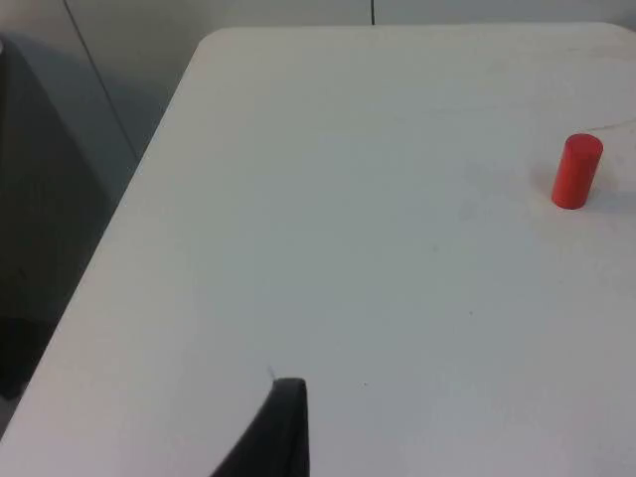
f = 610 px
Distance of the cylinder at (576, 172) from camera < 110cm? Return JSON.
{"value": true}
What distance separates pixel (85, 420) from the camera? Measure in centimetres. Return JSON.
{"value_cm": 44}
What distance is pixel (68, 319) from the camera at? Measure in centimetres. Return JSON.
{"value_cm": 50}
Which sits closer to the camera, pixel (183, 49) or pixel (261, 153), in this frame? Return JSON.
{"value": "pixel (261, 153)"}
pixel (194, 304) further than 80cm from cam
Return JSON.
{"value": false}
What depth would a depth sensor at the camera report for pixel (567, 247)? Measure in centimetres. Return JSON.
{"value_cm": 51}
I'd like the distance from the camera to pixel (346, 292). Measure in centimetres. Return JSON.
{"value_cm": 50}
